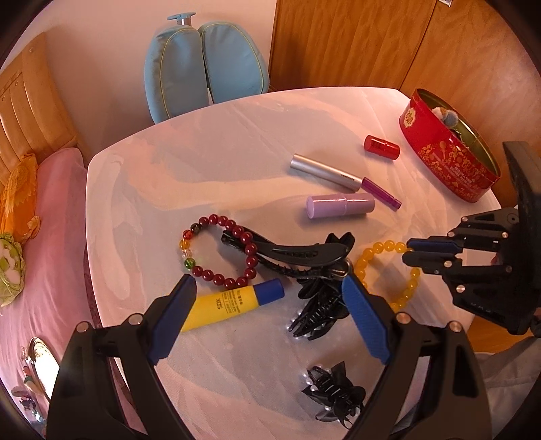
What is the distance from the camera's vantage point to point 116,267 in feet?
0.529

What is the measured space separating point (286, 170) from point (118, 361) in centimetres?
27.1

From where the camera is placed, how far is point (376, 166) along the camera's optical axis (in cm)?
25.8

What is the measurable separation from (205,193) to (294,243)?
105 mm

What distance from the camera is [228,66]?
54.4 centimetres

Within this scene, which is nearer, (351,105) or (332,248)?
(332,248)

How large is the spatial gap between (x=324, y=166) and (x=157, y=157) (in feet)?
0.675

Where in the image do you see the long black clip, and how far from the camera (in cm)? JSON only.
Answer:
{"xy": [294, 252], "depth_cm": 15.9}

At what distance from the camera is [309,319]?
0.140m

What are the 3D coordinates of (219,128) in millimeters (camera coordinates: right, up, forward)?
(-68, 130, 261)

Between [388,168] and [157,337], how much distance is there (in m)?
0.319

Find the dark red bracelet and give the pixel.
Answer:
(220, 252)

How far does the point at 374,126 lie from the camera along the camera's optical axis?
311mm

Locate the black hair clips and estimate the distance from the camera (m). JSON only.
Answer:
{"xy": [314, 314], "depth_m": 0.139}

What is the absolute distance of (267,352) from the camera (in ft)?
0.475

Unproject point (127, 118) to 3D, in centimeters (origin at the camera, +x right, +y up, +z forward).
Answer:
(-70.3, 51.6, 76.1)

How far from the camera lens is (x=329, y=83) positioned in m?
0.695

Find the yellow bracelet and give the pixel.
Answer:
(382, 248)

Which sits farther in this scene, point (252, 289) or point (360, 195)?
point (360, 195)

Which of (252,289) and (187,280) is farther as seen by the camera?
(252,289)

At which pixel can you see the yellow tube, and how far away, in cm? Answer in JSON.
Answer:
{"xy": [233, 304], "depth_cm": 14.7}

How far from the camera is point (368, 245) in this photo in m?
0.198
